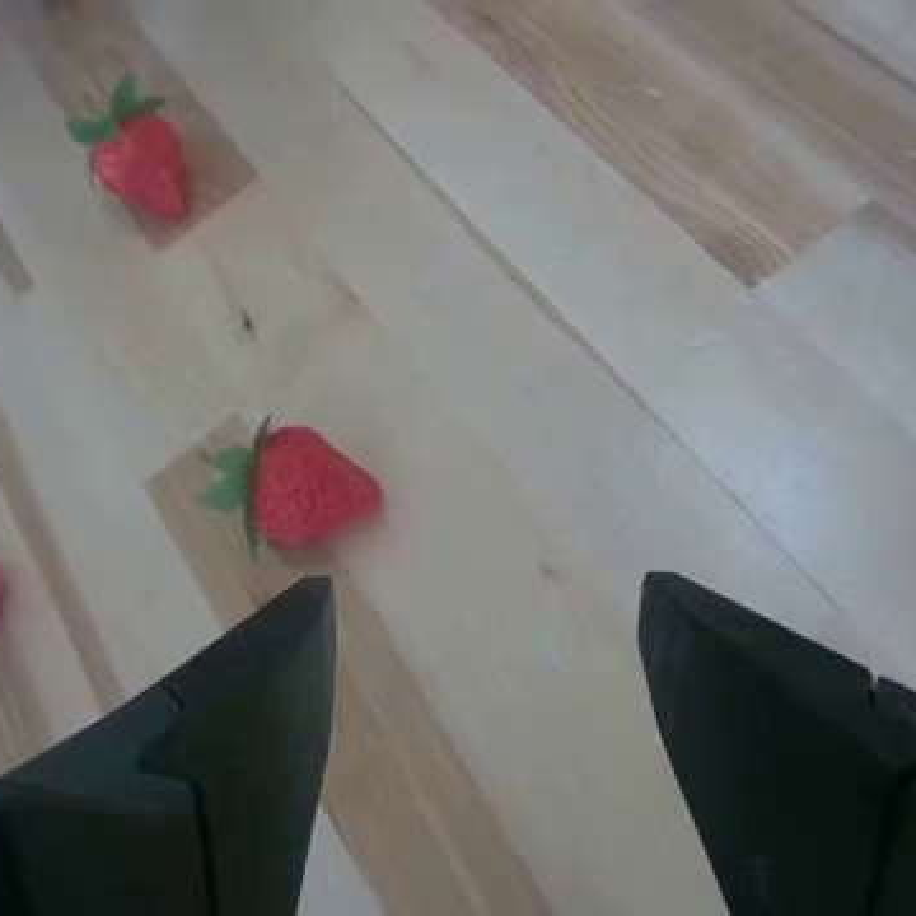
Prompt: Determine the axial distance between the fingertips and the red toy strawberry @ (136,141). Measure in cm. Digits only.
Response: 20.5

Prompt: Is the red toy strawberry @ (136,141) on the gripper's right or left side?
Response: left

